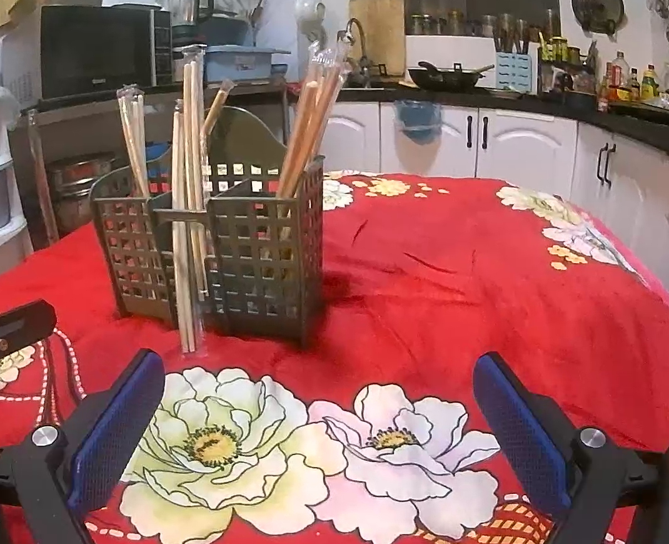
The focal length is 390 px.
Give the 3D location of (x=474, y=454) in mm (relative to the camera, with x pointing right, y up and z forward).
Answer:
(73, -95, 174)

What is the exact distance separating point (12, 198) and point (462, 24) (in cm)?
209.6

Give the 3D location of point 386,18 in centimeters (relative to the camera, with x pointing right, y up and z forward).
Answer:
(29.4, 134.1, 171.5)

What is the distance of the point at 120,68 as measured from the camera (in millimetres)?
840

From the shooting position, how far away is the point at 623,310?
256 mm

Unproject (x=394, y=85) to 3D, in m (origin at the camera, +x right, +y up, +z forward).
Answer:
(0.321, 0.966, 1.824)

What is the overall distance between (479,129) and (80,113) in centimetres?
134.7

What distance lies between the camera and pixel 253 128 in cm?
28.0

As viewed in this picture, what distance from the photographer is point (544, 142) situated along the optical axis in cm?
125.2

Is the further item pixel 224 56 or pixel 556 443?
pixel 224 56

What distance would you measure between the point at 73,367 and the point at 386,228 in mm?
352

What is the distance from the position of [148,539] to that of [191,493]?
34 millimetres

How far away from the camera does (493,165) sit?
1.377 meters

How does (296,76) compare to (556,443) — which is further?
(296,76)

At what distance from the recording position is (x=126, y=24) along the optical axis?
2.605 feet

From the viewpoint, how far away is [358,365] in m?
0.242

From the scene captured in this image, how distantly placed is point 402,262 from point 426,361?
136mm

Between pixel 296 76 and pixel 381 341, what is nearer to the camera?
pixel 381 341

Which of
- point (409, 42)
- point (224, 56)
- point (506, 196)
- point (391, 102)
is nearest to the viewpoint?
point (506, 196)

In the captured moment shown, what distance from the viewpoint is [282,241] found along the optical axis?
0.239 metres

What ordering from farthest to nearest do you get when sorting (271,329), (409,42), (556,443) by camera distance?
(409,42), (271,329), (556,443)

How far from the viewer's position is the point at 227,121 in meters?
0.280

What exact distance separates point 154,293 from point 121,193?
0.091 m
